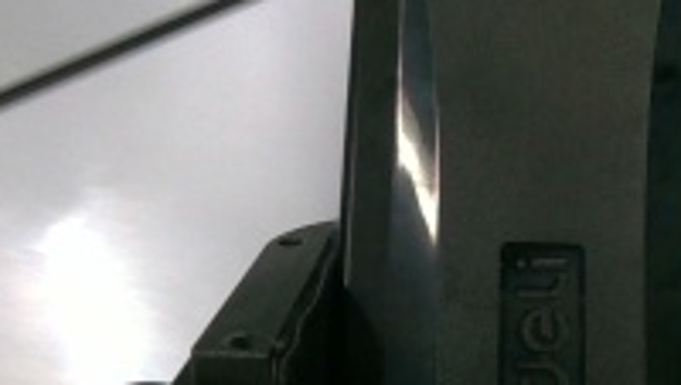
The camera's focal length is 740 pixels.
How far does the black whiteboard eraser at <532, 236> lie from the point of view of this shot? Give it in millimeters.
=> 76 millimeters
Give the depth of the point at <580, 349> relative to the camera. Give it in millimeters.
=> 72 millimeters
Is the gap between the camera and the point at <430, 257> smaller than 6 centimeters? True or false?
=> false
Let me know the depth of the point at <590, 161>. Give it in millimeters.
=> 77 millimeters
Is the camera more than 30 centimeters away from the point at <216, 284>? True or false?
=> false
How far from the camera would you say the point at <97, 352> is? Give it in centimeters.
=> 12.1 centimeters
